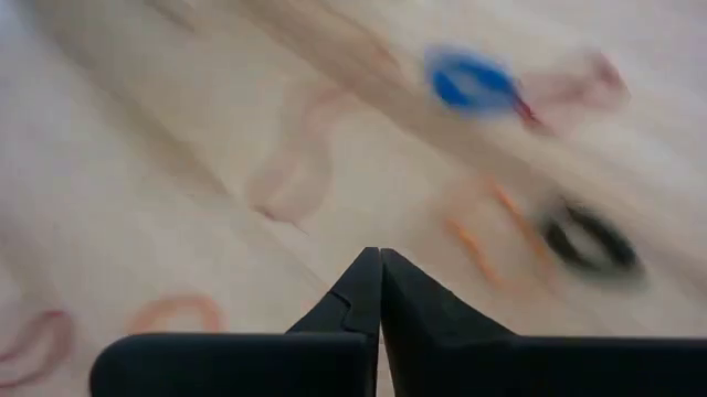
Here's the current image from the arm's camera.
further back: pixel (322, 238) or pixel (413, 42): pixel (413, 42)
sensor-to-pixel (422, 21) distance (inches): 11.0
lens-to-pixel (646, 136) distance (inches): 8.8
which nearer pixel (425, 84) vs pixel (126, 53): pixel (425, 84)
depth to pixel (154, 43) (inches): 12.0
